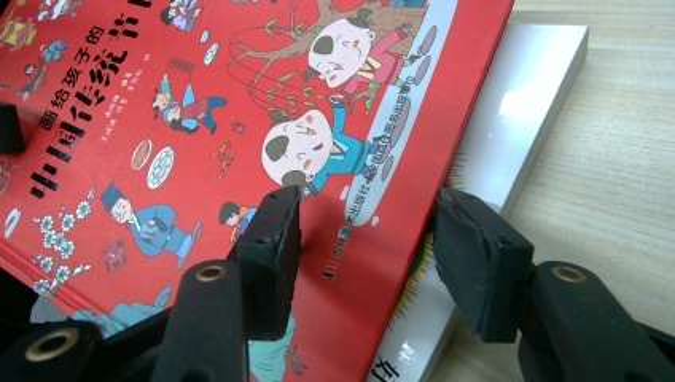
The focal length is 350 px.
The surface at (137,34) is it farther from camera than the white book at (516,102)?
Yes.
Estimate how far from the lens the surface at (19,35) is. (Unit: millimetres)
179 millimetres.
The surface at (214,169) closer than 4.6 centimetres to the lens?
No.
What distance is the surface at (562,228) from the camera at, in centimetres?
10.7 centimetres.
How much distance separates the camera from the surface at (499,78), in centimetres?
10.2 centimetres.
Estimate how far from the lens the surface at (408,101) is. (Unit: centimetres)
9.7 centimetres.
